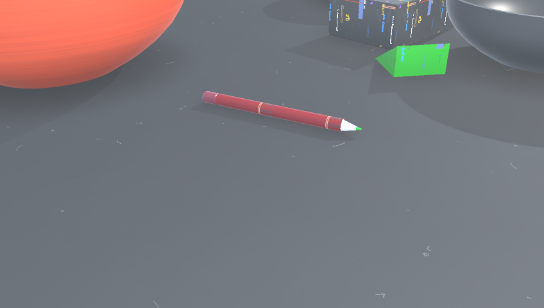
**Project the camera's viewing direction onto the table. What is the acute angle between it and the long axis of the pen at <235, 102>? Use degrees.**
61

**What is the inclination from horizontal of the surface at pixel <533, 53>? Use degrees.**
50

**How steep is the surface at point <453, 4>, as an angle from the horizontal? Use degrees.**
86

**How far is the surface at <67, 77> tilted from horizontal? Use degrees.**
34

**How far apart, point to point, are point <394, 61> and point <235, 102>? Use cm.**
14.1

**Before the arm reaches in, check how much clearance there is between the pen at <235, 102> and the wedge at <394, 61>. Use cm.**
10.8

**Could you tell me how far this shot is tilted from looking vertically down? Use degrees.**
61

